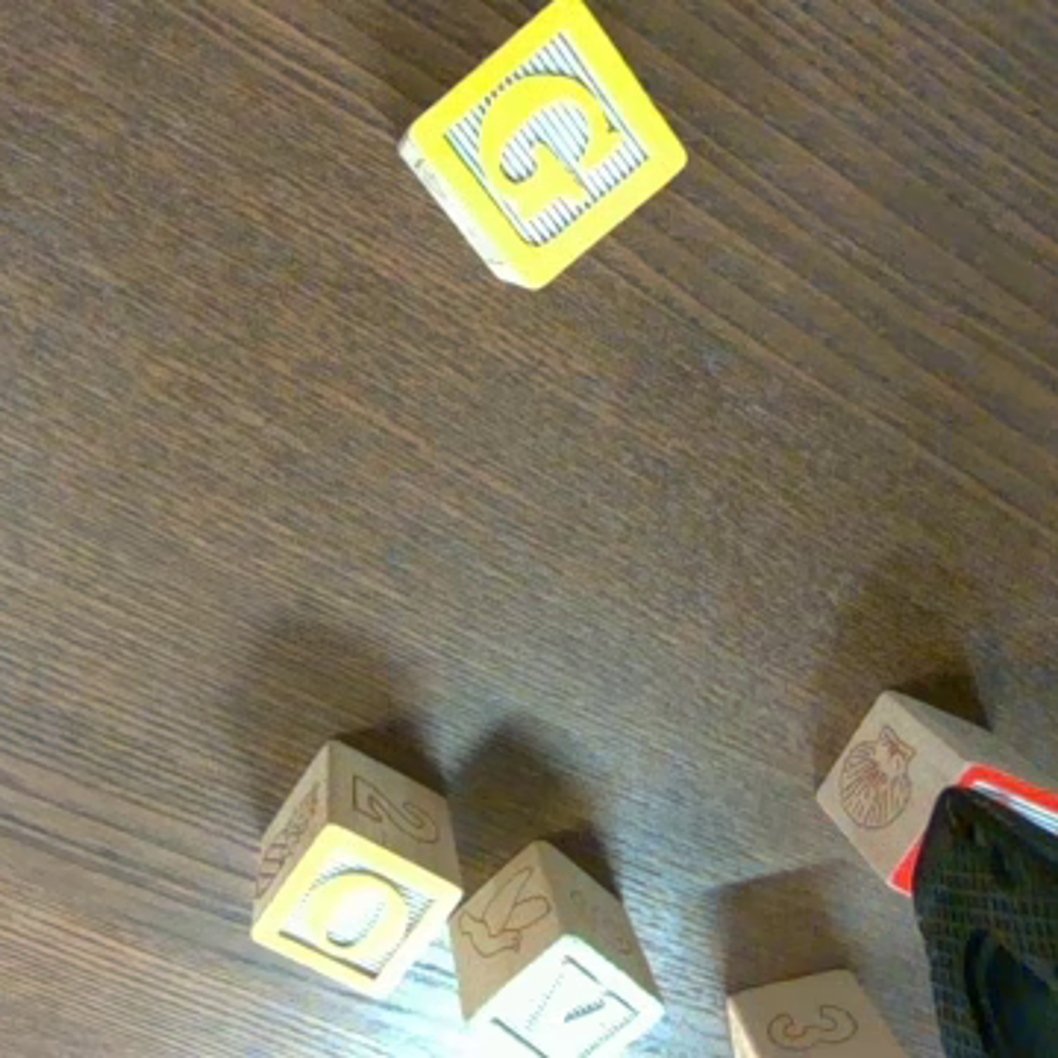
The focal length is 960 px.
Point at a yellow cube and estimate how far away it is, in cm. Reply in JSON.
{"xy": [542, 151], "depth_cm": 14.0}
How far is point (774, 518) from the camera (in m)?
0.191
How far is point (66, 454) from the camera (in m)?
0.181
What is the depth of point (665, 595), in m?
0.195
